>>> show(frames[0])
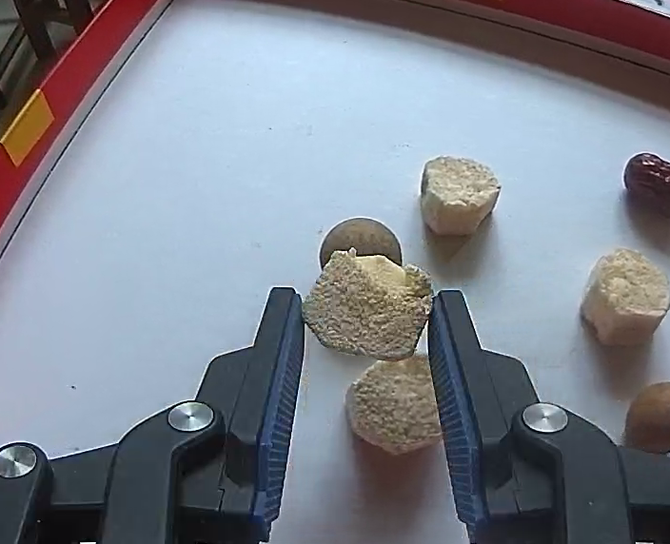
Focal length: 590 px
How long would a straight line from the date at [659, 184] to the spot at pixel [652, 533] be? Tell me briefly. 14.7 cm or so.
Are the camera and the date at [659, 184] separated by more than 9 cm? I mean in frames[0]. yep
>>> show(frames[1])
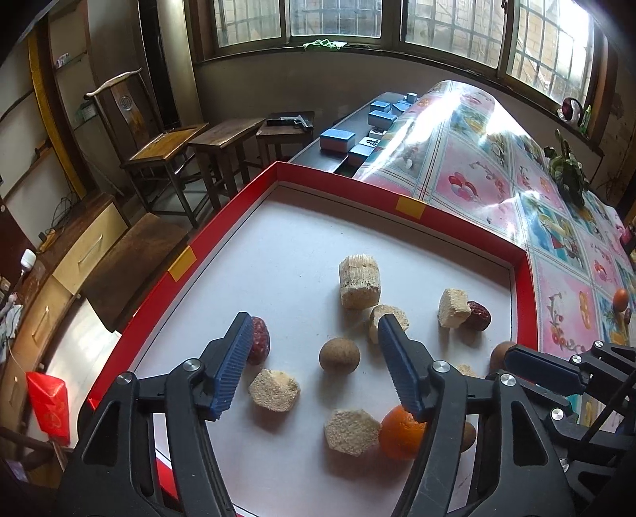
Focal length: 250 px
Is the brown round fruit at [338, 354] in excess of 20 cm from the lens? nope
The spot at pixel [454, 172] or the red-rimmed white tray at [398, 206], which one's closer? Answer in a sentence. It looks like the red-rimmed white tray at [398, 206] is nearer.
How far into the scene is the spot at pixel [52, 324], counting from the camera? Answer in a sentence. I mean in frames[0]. I'd say 16.9 cm.
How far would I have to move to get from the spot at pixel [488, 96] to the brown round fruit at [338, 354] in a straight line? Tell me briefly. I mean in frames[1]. Roughly 63.4 cm in a straight line.
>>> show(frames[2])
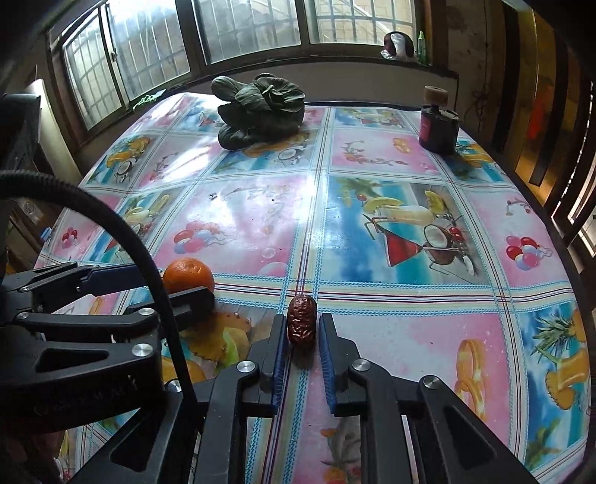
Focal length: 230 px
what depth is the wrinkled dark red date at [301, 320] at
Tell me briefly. About 12.1 cm.
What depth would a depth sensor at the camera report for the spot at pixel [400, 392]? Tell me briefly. Roughly 6.6 cm.
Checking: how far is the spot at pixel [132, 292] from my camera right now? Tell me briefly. Roughly 16.1 cm from the viewpoint.
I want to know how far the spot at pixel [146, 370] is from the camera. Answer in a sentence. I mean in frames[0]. The depth is 16.5 cm.
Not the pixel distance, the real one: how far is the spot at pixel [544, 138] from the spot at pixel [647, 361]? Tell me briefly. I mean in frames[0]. About 9.2 cm.
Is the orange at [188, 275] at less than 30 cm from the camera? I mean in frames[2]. yep
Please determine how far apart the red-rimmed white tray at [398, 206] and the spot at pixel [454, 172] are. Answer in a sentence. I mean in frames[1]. I'd say 13.5 cm.
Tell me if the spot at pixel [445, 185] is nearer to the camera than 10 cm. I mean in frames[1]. nope
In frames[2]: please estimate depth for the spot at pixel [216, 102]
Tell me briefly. 38.4 cm or so.
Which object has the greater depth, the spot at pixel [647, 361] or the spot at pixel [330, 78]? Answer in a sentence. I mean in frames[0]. The spot at pixel [330, 78], it's more distant.
